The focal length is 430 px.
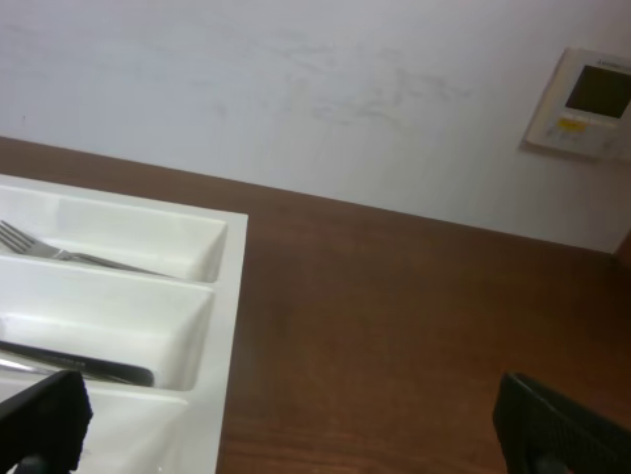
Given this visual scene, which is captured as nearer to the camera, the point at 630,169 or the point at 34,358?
the point at 34,358

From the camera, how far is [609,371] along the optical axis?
16.77 inches

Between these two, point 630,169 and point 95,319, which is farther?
point 630,169

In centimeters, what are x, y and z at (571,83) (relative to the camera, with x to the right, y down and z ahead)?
(32.7, -19.7, 56.5)

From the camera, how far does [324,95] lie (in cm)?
56.3

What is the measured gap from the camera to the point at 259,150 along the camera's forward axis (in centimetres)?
59.5

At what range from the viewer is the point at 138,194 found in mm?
506

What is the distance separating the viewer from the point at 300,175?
2.024 feet

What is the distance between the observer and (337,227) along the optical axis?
55.8cm

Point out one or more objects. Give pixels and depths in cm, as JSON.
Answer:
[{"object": "wall panel", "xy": [600, 99], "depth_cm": 57.7}]

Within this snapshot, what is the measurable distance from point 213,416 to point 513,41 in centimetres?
55.4

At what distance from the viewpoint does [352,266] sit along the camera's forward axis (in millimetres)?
481

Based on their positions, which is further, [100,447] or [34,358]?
[34,358]

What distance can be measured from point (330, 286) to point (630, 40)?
489 millimetres

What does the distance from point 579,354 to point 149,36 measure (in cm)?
60.0

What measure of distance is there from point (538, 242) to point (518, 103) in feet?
0.731

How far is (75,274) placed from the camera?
29.3 cm

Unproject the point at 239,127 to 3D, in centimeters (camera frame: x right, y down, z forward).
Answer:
(-10.4, -15.0, 57.8)
